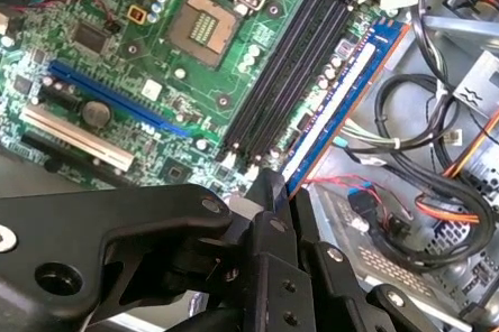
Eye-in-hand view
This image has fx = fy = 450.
check: width of the processor chip near <203, 29> < 20 millimeters? Answer yes or no.
no
Say the depth of the motherboard near <171, 65>. (Unit: millimeters) Tell me briefly.
The motherboard near <171, 65> has a depth from the camera of 329 millimeters.
Tell me the distance from the viewpoint to the processor chip near <203, 29>. (Unit: millimeters) Tell me briefly.
Looking through the camera, the processor chip near <203, 29> is about 318 millimeters away.
